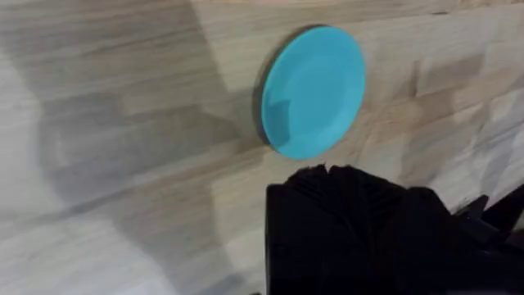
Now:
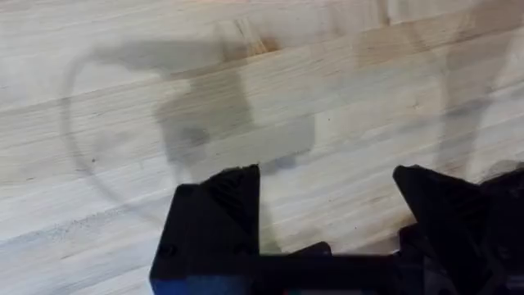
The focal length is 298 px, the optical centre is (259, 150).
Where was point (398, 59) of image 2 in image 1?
[410, 132]
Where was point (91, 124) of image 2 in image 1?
[13, 273]
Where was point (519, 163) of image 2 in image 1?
[459, 207]
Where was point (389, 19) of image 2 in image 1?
[416, 91]
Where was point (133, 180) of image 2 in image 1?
out of view
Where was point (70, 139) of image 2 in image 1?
out of view
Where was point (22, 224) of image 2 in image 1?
out of view
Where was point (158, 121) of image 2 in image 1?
[133, 244]
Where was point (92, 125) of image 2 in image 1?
[16, 273]
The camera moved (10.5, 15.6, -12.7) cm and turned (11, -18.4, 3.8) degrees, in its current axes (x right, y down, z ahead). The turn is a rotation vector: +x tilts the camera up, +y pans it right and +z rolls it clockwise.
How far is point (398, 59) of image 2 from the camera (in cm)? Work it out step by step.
Same point in image 1: (410, 132)
Lens distortion: small
With the camera's turn undone = (410, 132) rotated by (-11, 18.4, -3.8) degrees = (561, 176)
Shift in x = 561 − 398 = 163 px
Pixels from centre = 561 − 259 = 302 px
Depth = (focal length × move right − pixels from centre × move ahead) ÷ shift = (298 × 10.5 − 302 × (-12.7)) ÷ 163 = (3129 − (-3835.4)) ÷ 163 = 6964.4 ÷ 163 = 42.7 cm
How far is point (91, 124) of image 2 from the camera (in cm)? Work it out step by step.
Same point in image 1: (13, 273)
Lens distortion: small
With the camera's turn undone = (13, 273) rotated by (-11, 18.4, -3.8) degrees = (138, 328)
Shift in y = 328 − 124 = 204 px
Pixels from centre = 328 − 150 = 178 px
Depth = (focal length × move down − pixels from centre × move ahead) ÷ shift = (298 × 15.6 − 178 × (-12.7)) ÷ 204 = (4648.8 − (-2260.6)) ÷ 204 = 6909.4 ÷ 204 = 33.9 cm
